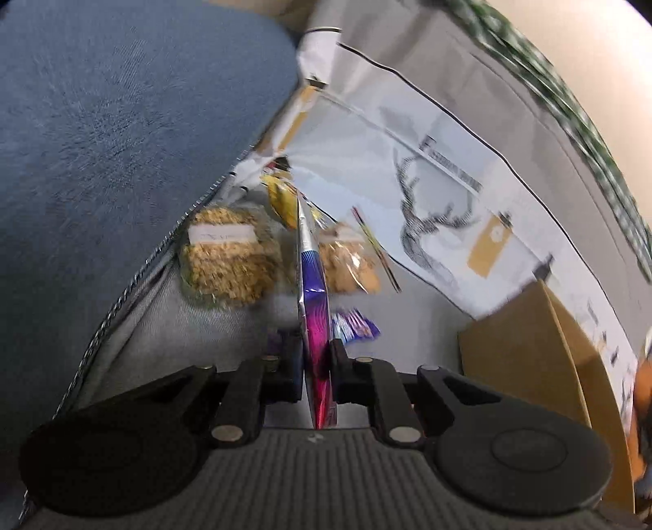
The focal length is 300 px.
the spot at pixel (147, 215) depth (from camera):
0.12 meters
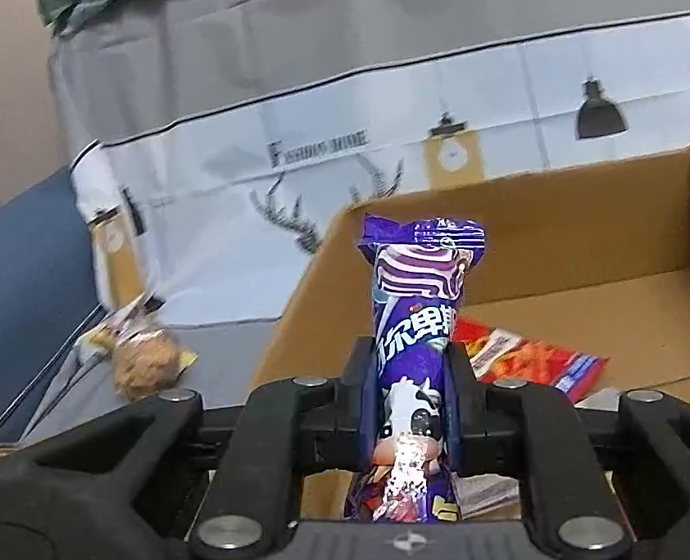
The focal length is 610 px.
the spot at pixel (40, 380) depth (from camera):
0.56 meters
